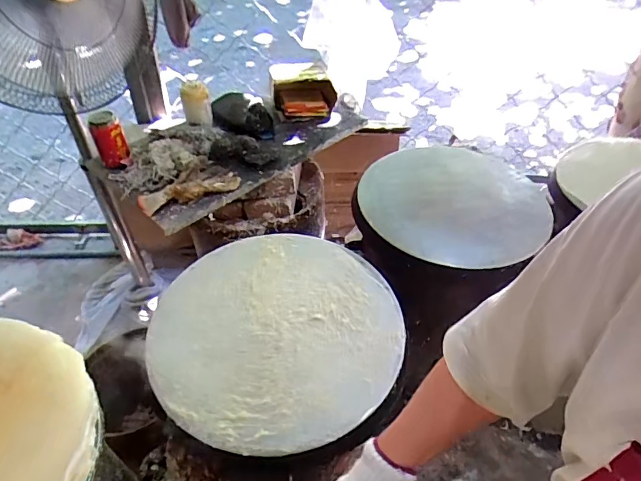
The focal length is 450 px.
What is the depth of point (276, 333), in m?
0.684
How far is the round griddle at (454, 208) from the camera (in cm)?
96.7
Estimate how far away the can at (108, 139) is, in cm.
98.2
